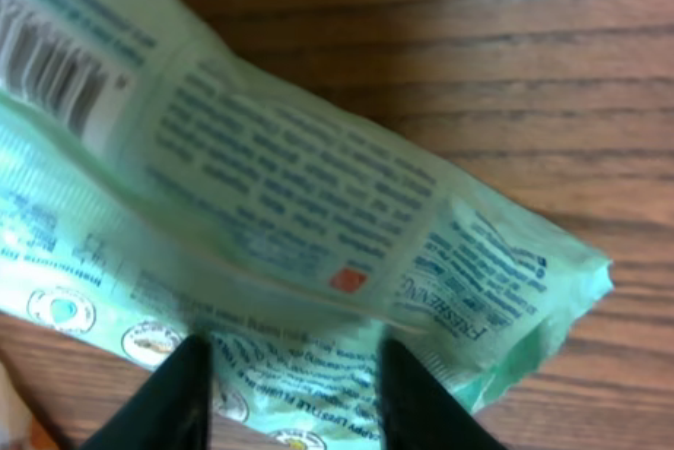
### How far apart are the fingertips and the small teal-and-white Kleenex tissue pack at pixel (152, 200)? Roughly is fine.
4 centimeters

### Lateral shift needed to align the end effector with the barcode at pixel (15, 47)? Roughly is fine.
left: 5 centimeters

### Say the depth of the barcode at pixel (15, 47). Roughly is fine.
7 centimeters

